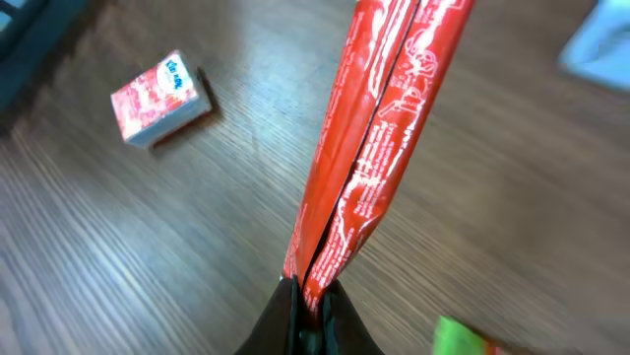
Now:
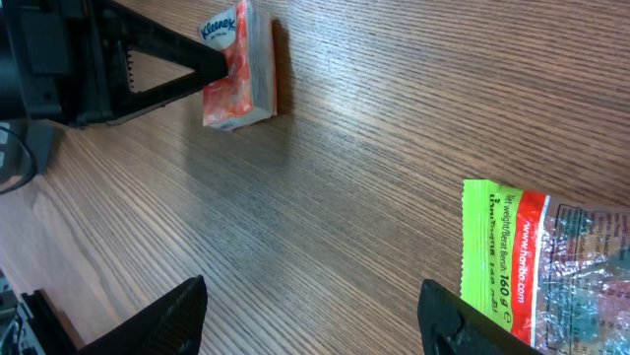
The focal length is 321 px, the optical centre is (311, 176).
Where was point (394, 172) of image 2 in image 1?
[387, 293]
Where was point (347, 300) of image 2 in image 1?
out of view
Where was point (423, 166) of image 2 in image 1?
[412, 295]
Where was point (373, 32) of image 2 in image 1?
hidden
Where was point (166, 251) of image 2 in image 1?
[124, 305]
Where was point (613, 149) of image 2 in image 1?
[541, 321]
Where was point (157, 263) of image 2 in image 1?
[106, 315]
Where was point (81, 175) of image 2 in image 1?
[20, 187]
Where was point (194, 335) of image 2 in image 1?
on the gripper
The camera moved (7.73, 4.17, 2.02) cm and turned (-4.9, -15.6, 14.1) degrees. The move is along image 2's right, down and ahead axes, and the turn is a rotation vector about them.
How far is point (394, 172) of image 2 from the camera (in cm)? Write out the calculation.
Same point in image 1: (387, 293)
Lens distortion: small
Without the rotation = (387, 293) rotated by (4.9, 15.6, -14.1) degrees = (511, 240)
Parallax in x = 511 - 394 = 117 px
Pixels from centre = 511 - 311 = 200 px
Depth = (focal length * move right - pixels from centre * move ahead) / parallax = (321 * 7.73 - 200 * 2.02) / 117 = (2481.33 - 404) / 117 = 2077.33 / 117 = 17.8 cm
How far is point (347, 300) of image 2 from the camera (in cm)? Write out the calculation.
Same point in image 1: out of view, so can't triangulate
Estimated depth: about 19.0 cm
